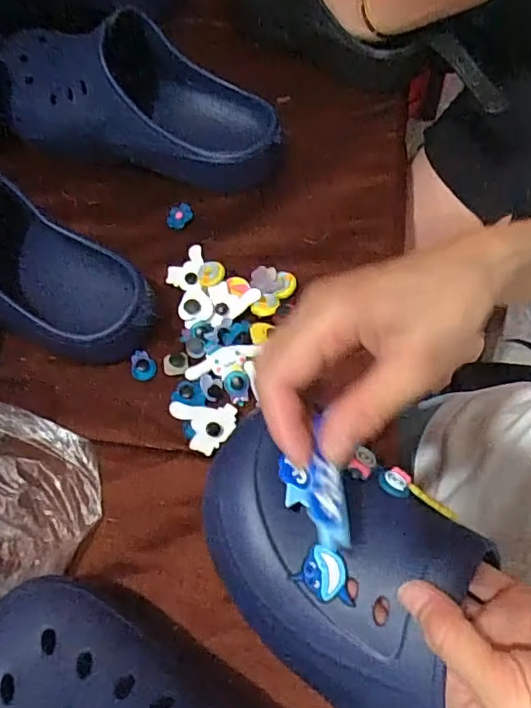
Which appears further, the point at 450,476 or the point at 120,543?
the point at 450,476

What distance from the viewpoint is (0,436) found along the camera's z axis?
0.397m

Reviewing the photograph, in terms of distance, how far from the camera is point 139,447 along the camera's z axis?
16.11 inches

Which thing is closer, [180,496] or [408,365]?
[408,365]

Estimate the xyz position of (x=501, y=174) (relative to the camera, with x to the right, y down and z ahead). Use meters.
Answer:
(0.277, -0.210, 0.650)

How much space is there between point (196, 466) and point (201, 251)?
19.1cm

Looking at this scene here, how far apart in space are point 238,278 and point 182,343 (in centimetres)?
7.1

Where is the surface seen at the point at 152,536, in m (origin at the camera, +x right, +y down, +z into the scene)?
(-0.076, 0.123, 0.374)

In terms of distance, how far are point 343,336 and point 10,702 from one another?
248mm

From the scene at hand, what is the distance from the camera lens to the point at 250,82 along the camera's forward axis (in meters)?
0.674

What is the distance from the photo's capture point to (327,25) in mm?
566

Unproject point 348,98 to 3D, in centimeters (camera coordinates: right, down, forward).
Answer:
(8.8, -27.2, 58.9)

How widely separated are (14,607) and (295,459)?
19.4 cm

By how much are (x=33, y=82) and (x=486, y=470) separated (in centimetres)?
55.7

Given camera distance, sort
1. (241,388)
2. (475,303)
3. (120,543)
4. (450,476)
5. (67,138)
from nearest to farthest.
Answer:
(475,303), (120,543), (241,388), (450,476), (67,138)

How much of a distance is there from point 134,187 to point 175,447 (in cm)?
26.4

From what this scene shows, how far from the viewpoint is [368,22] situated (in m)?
0.556

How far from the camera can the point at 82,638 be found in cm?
29.2

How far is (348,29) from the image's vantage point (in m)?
0.569

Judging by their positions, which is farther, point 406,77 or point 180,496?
point 406,77

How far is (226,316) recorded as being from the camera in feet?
1.458

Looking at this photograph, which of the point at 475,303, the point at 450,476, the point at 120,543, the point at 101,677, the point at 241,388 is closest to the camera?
the point at 475,303

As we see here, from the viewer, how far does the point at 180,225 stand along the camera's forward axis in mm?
509
